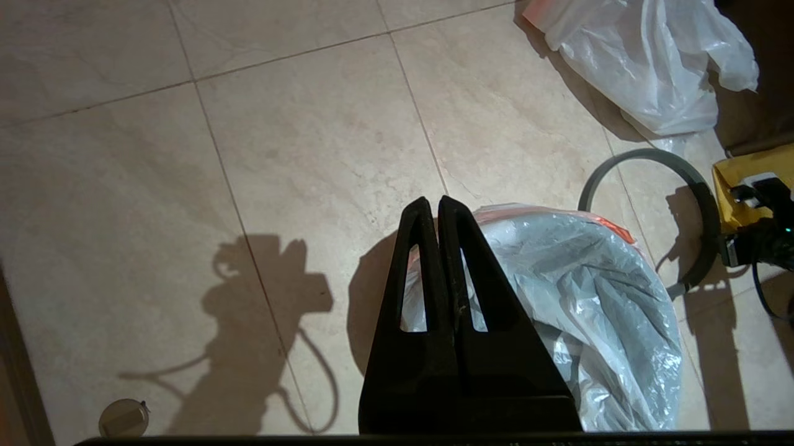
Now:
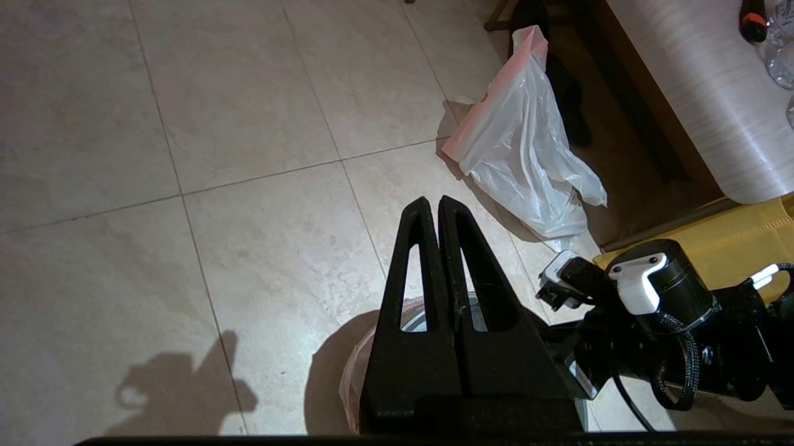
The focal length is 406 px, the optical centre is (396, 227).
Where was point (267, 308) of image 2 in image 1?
[302, 219]
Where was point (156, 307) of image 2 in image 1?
[177, 216]
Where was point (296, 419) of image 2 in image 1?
[340, 344]
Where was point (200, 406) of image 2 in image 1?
[233, 325]
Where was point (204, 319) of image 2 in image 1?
[231, 230]
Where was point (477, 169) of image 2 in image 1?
[572, 41]
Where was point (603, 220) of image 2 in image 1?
[738, 112]
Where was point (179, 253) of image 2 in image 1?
[198, 153]
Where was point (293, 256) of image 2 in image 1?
[330, 156]
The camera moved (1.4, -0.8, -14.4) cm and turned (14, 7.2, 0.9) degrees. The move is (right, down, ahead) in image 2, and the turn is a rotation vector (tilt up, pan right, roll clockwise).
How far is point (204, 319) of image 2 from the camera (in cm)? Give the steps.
Same point in image 1: (231, 230)
Lens distortion: small
With the camera's turn undone = (231, 230) rotated by (-14, -7.2, -0.9) degrees = (162, 338)
Parallax in x = 162 - 204 = -42 px
Pixels from centre = 162 - 396 = -234 px
Depth = (focal length * move right - pixels from centre * move ahead) / parallax = (406 * 1.4 - (-234) * (-14.4)) / (-42) = (568.4 - 3369.6) / (-42) = -2801.2 / (-42) = 66.7 cm
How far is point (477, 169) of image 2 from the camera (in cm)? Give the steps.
Same point in image 1: (572, 41)
Lens distortion: small
With the camera's turn undone = (572, 41) rotated by (-14, -7.2, -0.9) degrees = (502, 154)
Parallax in x = 502 - 477 = 25 px
Pixels from centre = 502 - 396 = 106 px
Depth = (focal length * move right - pixels from centre * move ahead) / parallax = (406 * 1.4 - 106 * (-14.4)) / 25 = (568.4 - (-1526.4)) / 25 = 2094.8 / 25 = 83.8 cm
